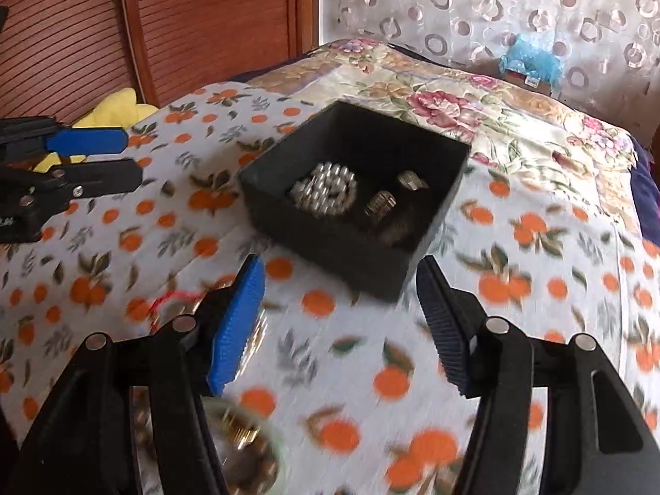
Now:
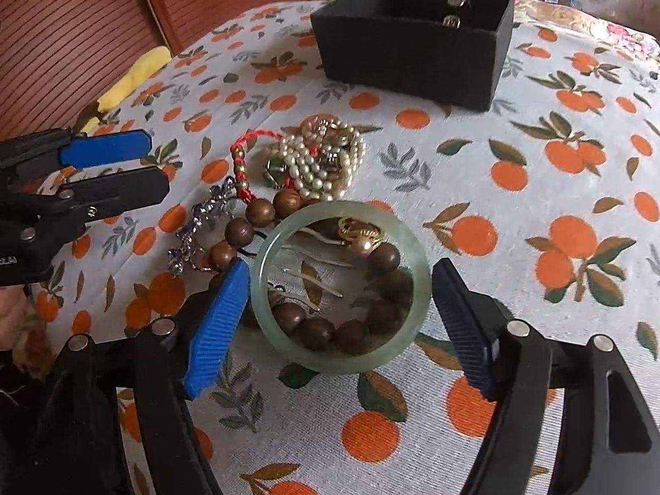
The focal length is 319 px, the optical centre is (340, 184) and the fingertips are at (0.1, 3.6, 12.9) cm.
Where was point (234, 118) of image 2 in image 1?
[161, 250]
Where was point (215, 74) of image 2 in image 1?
[156, 176]
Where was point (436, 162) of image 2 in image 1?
[326, 360]
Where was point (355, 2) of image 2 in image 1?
[293, 147]
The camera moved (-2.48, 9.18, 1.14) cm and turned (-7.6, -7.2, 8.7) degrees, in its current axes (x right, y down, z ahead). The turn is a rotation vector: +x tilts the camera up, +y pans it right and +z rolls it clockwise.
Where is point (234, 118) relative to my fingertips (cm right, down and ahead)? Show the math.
In image 1: (161, 250)
Lens distortion: too large to triangulate
Estimated depth: about 23.4 cm
Right of the camera: about -8.2 cm
Down from the camera: about -5.1 cm
From the fingertips = (right, down, depth) - fingertips = (-8.2, -5.1, 23.4) - (0.1, 3.6, 12.9) = (-8.3, -8.7, 10.5) cm
Between the fingers? no
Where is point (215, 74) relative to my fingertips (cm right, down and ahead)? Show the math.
In image 1: (156, 176)
Lens distortion: too large to triangulate
Estimated depth: about 29.8 cm
Right of the camera: about -12.9 cm
Down from the camera: about -11.3 cm
From the fingertips = (right, down, depth) - fingertips = (-12.9, -11.3, 29.8) - (0.1, 3.6, 12.9) = (-13.0, -14.9, 16.9) cm
Between the fingers? no
